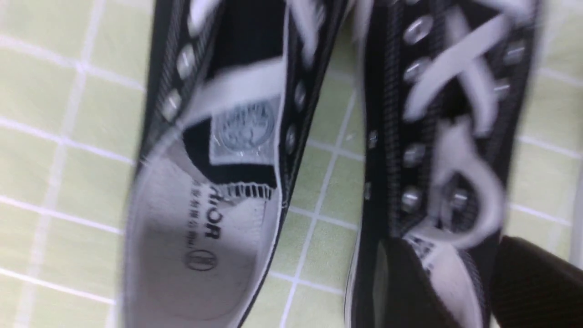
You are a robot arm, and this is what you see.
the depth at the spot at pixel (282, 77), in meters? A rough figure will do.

0.14 meters.

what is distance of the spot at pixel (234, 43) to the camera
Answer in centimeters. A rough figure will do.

The camera is 15 centimeters from the spot at pixel (234, 43).

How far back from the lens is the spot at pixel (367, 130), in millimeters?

Around 194 millimeters.

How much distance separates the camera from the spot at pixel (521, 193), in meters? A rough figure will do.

Close to 0.24 meters.

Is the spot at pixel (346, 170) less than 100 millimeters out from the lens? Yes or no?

no

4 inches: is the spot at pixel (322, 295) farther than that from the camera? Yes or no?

yes

